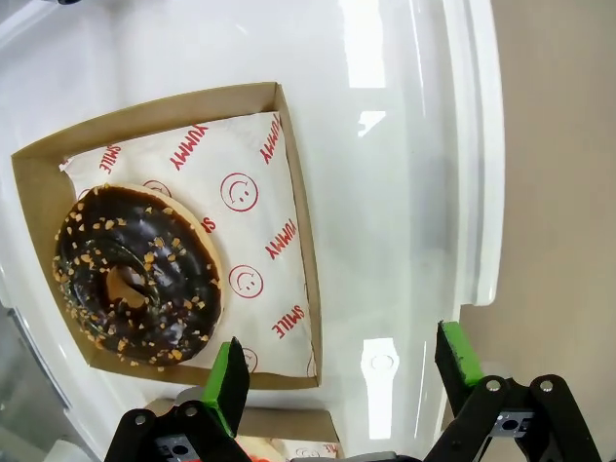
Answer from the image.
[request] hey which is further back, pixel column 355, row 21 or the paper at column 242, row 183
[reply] the paper at column 242, row 183
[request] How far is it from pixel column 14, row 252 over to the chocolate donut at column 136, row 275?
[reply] 128 mm
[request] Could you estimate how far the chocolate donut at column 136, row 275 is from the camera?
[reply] 153 mm
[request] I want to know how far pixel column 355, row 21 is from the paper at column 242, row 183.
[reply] 85 mm
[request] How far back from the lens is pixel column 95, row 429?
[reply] 233 mm
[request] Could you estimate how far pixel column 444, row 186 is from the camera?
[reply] 145 mm
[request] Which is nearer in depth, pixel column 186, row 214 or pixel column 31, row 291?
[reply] pixel column 186, row 214
